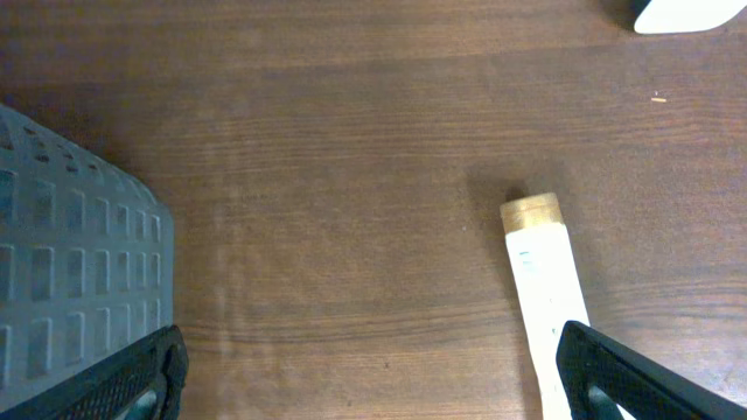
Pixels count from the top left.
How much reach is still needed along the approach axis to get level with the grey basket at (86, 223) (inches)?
4.9
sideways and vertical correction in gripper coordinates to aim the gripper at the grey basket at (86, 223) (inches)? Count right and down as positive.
[-6.7, 1.2]
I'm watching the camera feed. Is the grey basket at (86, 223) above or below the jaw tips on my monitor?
above
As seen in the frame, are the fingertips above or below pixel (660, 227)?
below
